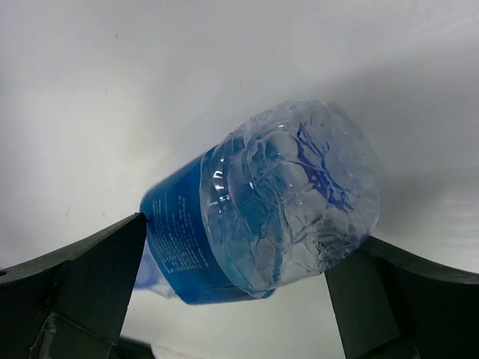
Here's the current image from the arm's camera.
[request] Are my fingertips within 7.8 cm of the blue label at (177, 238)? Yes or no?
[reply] Yes
